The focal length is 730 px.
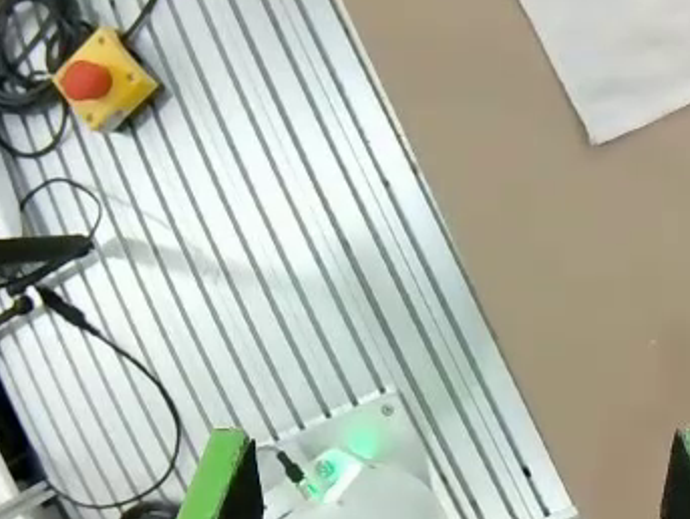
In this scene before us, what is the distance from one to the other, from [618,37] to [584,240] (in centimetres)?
15.3

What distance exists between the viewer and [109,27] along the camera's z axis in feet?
2.230

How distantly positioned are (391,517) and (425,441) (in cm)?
10.1

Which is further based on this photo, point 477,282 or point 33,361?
point 33,361

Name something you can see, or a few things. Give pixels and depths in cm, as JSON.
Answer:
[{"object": "yellow stop button", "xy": [105, 81], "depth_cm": 64.7}]

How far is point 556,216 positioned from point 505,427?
242 mm

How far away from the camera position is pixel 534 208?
1.679 feet

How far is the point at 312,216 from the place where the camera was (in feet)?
2.257

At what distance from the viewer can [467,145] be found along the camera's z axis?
519mm

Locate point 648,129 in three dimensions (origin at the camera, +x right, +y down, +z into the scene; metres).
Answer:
(0.218, -0.095, 0.491)

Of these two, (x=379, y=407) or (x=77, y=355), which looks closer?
(x=379, y=407)

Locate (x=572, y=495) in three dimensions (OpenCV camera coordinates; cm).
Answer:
(16.9, 18.0, 51.5)

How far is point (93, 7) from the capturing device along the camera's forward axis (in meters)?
0.732

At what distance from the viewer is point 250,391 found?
2.339 ft

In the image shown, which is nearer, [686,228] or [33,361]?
[686,228]

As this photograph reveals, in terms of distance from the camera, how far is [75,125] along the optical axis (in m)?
0.743

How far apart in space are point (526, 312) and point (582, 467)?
0.127 m

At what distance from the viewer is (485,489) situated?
26.20 inches
